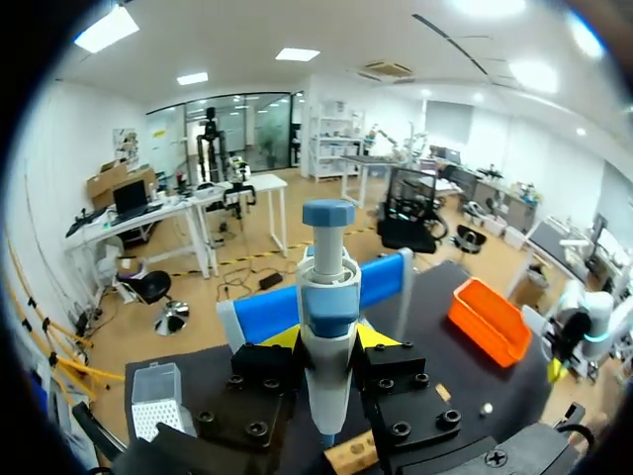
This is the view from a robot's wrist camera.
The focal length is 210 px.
Less than 70 cm from the camera: is that where the surface at <240, 173> is? (yes/no) -> No.
quick q: the surface at <218, 118> farther from cam than the surface at <484, 248>? (yes/no) -> Yes.
Please tell me the depth of the surface at <350, 194> as seen from the camera. Tell me briefly. -> It's 375 cm away.
